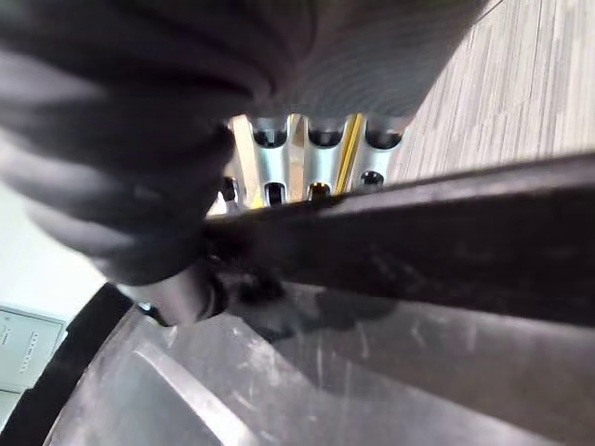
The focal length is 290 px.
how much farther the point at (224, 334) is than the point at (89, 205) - 6.2 centimetres
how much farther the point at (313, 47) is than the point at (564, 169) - 2.1 centimetres
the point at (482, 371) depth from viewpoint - 6.6 centimetres
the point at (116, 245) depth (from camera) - 7.3 centimetres
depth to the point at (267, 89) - 7.1 centimetres
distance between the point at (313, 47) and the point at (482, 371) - 8.3 centimetres
